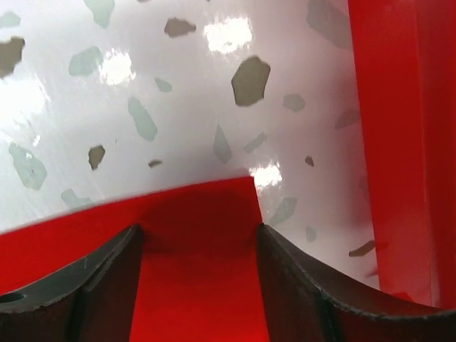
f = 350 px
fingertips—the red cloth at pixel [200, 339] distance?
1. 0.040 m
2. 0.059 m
2. 0.059 m
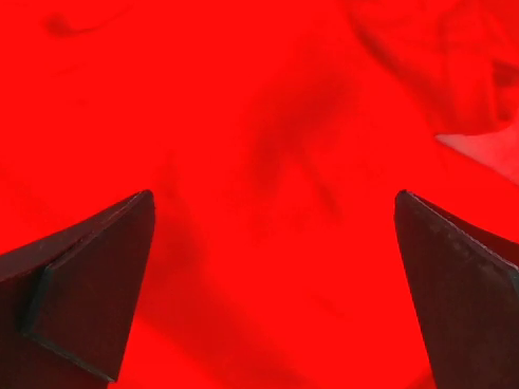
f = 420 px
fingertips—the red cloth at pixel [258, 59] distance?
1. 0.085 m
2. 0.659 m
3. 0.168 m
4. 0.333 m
1. 0.085 m
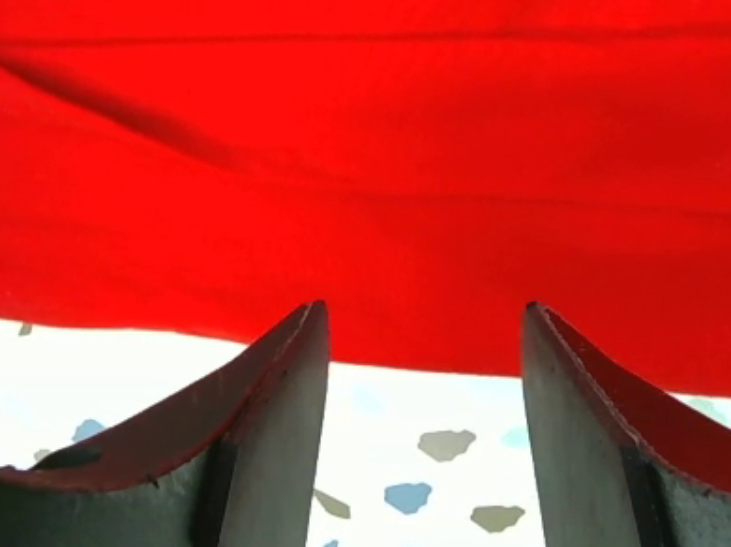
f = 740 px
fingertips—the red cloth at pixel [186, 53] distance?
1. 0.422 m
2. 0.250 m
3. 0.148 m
3. 0.148 m
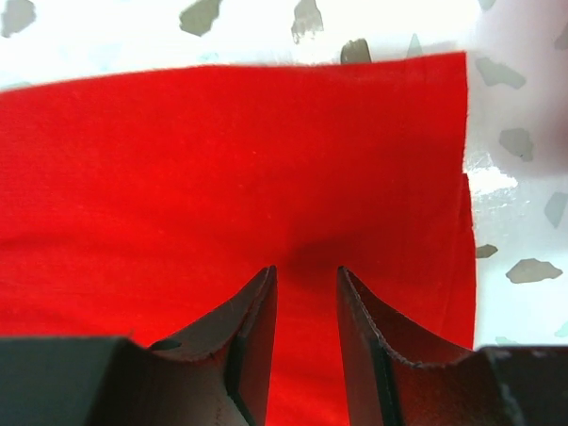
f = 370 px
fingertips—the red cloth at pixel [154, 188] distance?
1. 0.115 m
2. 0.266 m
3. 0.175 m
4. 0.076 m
4. 0.076 m
